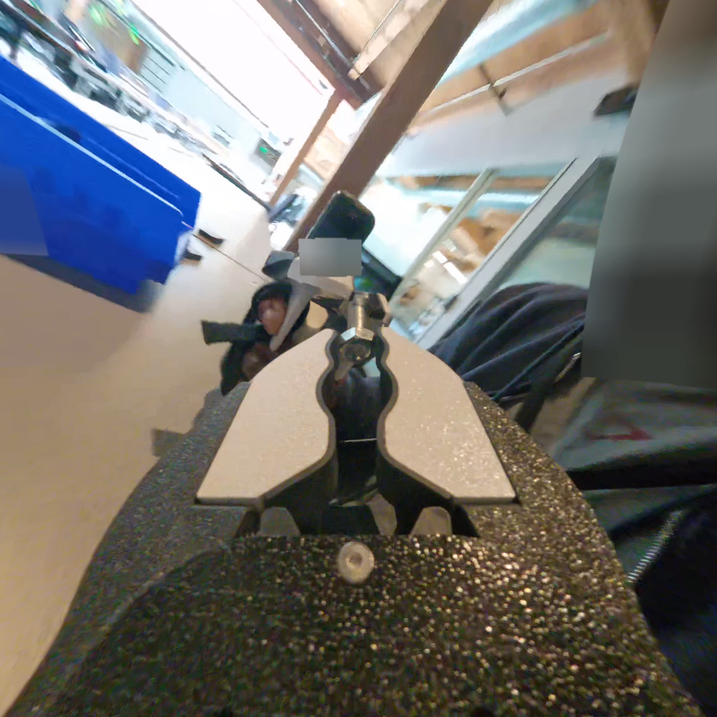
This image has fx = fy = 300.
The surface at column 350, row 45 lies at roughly 4627 millimeters from the camera.
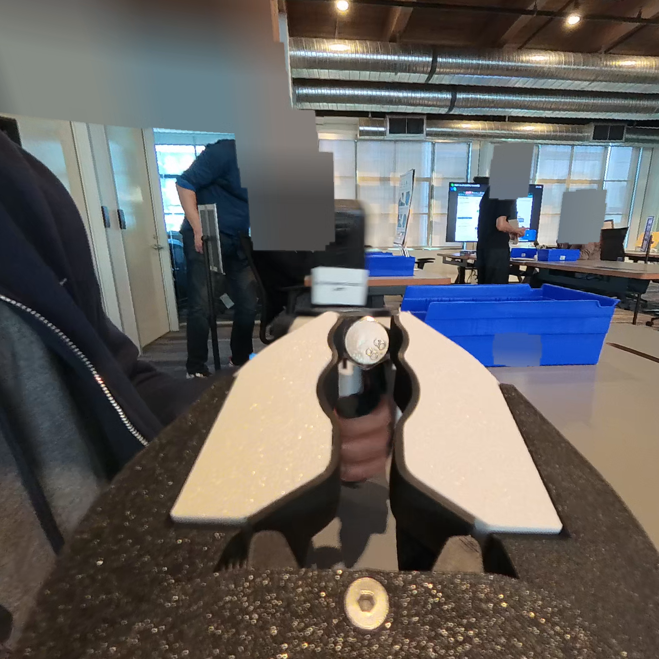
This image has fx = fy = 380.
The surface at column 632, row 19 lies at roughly 3576 millimeters from the camera.
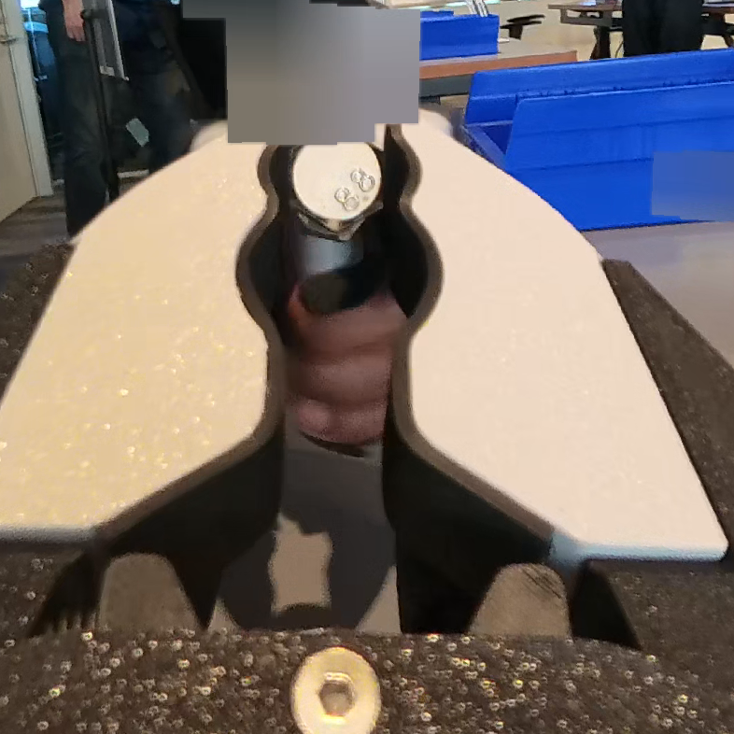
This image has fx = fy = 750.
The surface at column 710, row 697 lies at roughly 60 millimeters from the camera.
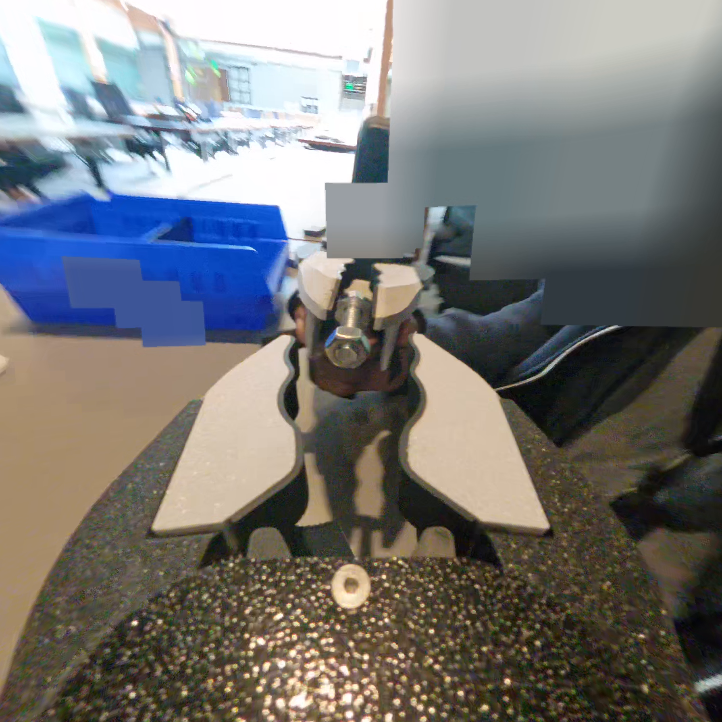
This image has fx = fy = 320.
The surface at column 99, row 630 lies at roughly 46 millimeters from the camera.
